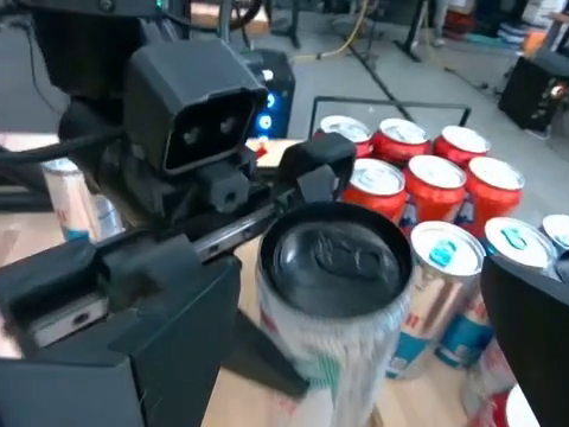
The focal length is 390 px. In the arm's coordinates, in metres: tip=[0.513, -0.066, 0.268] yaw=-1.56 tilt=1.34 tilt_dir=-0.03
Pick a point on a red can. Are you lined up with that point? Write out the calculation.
Red can: pixel (435, 178)
Where the gripper would land if lowered vertically: (353, 325)
Offset right in the image ≈ 0.099 m
Offset up in the image ≈ 0.231 m
Image right, in the arm's axes = (cos(yaw), sin(yaw)) = (cos(-1.56), sin(-1.56)) = (0.011, -1.000)
Image up, in the arm's axes = (-sin(yaw), cos(yaw)) = (1.000, 0.011)
Move = offset right × image right + offset up × image up = 0.099 × (0.011, -1.000) + 0.231 × (1.000, 0.011) = (0.232, -0.096) m
Target = tip + move = (0.513, -0.066) + (0.232, -0.096) = (0.745, -0.162) m
Distance to move = √(0.232² + (-0.096)²) = 0.251 m
Lined up (within 0.02 m)? 0.251 ≥ 0.02, so no
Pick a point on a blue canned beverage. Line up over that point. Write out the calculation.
Blue canned beverage: pixel (467, 337)
Where the gripper would land if lowered vertically: (353, 325)
Offset right in the image ≈ 0.128 m
Offset up in the image ≈ 0.123 m (measured parallel to the ground, though from here the point appears below the landing spot)
Image right, in the arm's axes = (cos(yaw), sin(yaw)) = (cos(-1.56), sin(-1.56)) = (0.011, -1.000)
Image up, in the arm's axes = (-sin(yaw), cos(yaw)) = (1.000, 0.011)
Move = offset right × image right + offset up × image up = 0.128 × (0.011, -1.000) + 0.123 × (1.000, 0.011) = (0.124, -0.127) m
Target = tip + move = (0.513, -0.066) + (0.124, -0.127) = (0.637, -0.193) m
Distance to move = √(0.124² + (-0.127)²) = 0.177 m
Lined up before the move (within 0.02 m)? 0.177 ≥ 0.02, so no
